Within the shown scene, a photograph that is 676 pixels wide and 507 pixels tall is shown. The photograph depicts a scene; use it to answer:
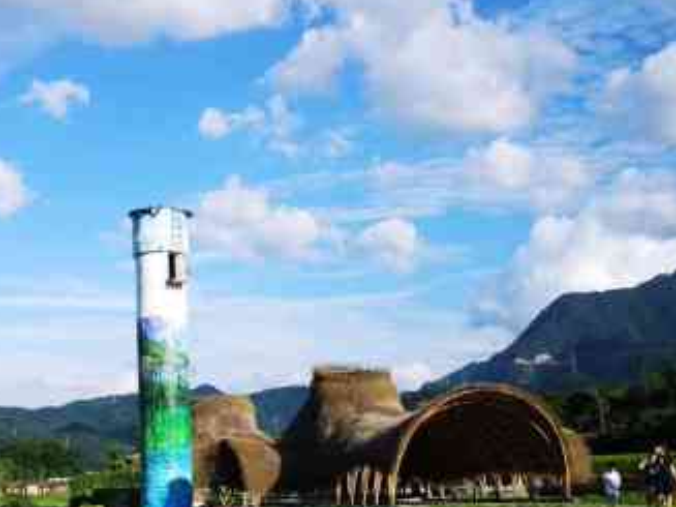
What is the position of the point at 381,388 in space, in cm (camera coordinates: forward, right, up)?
(3182, 126, -411)

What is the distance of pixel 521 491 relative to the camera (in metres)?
31.3

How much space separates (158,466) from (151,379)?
1.76 meters

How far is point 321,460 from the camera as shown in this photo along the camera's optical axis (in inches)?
1169

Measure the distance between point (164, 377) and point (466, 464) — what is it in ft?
51.3

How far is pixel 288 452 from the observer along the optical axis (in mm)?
31911

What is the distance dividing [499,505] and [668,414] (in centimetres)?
3353

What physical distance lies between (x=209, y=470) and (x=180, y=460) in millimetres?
12853

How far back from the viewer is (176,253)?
816 inches

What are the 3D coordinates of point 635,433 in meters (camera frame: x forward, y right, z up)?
(51.18, 13.88, -8.58)

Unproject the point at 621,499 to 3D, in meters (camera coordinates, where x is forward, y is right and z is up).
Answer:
(26.37, 6.83, -6.05)

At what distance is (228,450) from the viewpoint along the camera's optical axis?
3308cm

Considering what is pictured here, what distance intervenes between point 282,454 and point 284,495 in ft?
4.52

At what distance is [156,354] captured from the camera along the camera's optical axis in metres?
20.4

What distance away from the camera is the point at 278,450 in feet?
107

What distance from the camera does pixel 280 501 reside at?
31422 mm

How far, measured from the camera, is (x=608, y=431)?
5338 centimetres

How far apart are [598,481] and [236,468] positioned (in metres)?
10.7
